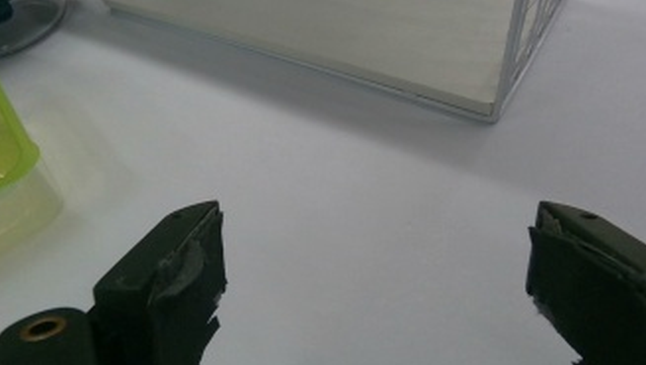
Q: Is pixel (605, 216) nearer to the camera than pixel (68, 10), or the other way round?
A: pixel (605, 216)
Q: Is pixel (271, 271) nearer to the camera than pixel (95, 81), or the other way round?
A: pixel (271, 271)
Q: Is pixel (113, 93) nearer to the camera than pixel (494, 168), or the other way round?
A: pixel (494, 168)
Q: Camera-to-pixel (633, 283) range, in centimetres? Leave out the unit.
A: 6.5
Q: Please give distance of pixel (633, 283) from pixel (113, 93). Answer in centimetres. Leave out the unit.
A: 37.3
